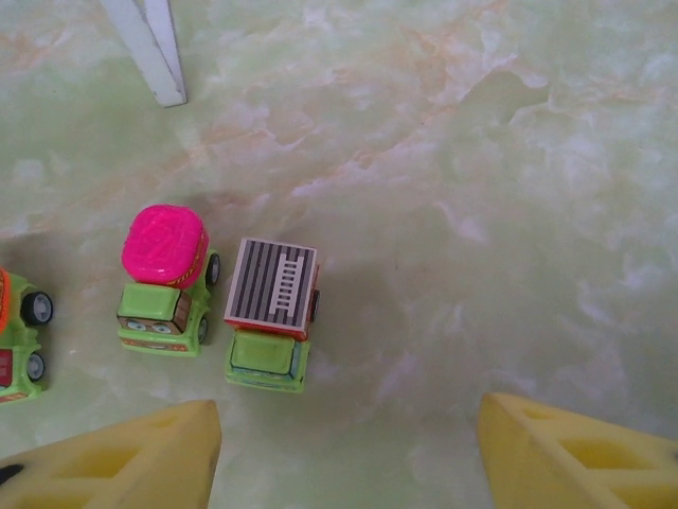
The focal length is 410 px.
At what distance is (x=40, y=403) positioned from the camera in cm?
15.4

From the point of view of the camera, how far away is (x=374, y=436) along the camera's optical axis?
15.6cm

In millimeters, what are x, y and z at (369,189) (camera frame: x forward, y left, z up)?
(189, -12, 30)

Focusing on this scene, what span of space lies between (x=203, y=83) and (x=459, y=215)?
0.14 meters

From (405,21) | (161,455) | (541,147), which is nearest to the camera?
(161,455)

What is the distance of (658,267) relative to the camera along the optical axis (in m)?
0.18

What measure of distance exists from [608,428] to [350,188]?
0.14m

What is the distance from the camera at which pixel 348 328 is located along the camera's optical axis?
168 mm

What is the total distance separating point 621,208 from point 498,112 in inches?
2.89

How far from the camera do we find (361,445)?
0.509 ft

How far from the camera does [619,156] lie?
201 millimetres

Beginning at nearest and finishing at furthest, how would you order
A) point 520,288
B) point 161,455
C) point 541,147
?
point 161,455
point 520,288
point 541,147

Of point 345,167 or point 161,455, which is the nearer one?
point 161,455

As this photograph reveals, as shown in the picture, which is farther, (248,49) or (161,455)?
(248,49)

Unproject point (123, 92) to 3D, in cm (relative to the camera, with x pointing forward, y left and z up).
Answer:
(19.8, 10.6, 7.9)

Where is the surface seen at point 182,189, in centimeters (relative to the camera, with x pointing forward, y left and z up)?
(18.4, 7.1, 3.0)

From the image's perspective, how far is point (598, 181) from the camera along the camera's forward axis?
196 millimetres

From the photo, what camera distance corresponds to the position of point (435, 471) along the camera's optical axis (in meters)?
0.15

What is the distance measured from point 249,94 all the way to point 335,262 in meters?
0.10

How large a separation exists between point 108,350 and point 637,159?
0.26 meters

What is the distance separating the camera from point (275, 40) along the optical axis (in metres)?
0.21

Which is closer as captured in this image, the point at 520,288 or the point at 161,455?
the point at 161,455

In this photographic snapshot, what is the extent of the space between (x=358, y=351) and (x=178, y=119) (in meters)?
0.14
